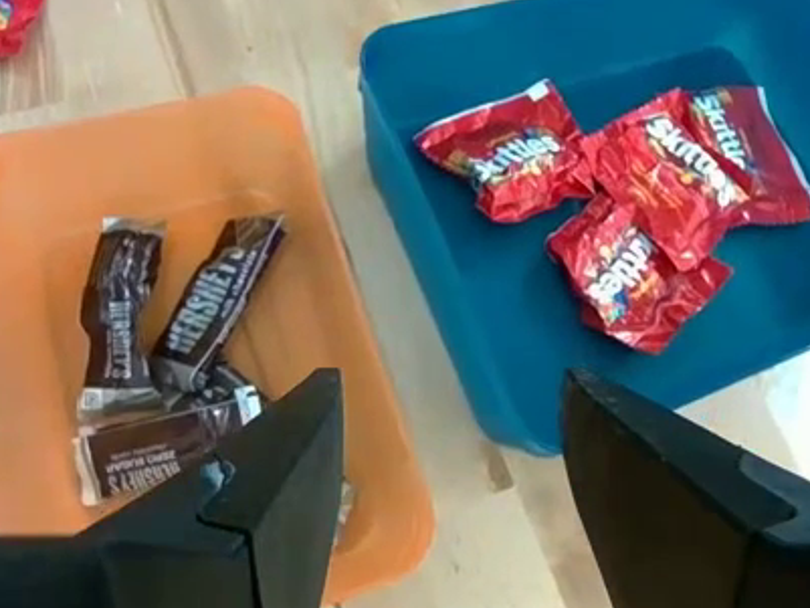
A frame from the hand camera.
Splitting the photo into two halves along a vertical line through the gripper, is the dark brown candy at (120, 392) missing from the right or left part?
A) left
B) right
B
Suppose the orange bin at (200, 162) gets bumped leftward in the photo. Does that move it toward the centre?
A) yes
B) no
B
